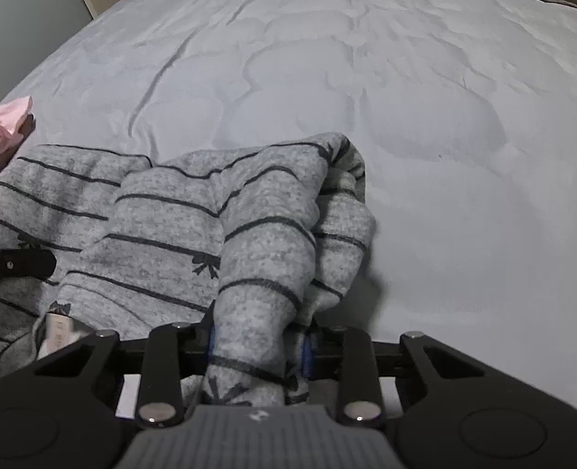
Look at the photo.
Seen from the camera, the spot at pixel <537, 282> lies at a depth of 15.9 cm.
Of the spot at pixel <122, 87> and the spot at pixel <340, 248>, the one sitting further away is the spot at pixel <122, 87>.
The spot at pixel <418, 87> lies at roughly 27.7 cm from the camera.
